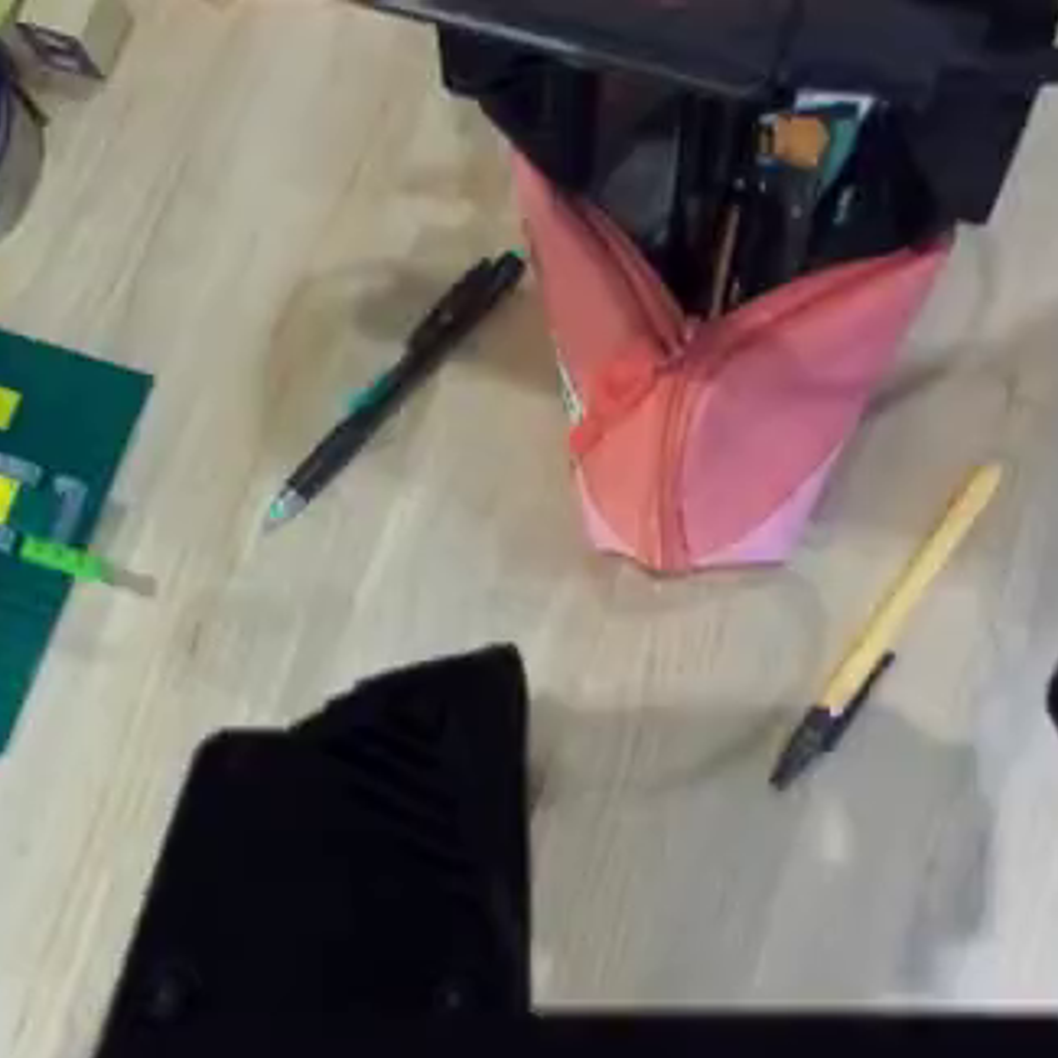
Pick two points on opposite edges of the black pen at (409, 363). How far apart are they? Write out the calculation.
True span ≈ 14.3 cm
Edge pixels: (264, 519), (513, 253)
Span in pixels = √((513 − 264)² + (519 − 253)²) = 364 px
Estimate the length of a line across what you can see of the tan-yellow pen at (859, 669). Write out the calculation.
True span ≈ 14.4 cm
Edge pixels: (783, 786), (996, 463)
Span in pixels = √((996 − 783)² + (786 − 463)²) = 387 px
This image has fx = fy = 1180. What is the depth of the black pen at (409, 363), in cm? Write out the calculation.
Distance = focal length × true span / span in pixels = 1180 × 14.3 / 364 = 46.4 cm
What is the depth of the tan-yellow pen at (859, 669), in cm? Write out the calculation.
Distance = focal length × true span / span in pixels = 1180 × 14.4 / 387 = 43.9 cm
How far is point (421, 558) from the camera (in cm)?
45.7
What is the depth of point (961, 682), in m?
0.43
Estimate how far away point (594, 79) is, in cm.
34.9
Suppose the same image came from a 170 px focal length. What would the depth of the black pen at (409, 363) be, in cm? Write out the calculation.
Distance = focal length × true span / span in pixels = 170 × 14.3 / 364 = 6.7 cm
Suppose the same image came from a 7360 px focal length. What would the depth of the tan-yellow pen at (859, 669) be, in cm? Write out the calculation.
Distance = focal length × true span / span in pixels = 7360 × 14.4 / 387 = 273.9 cm
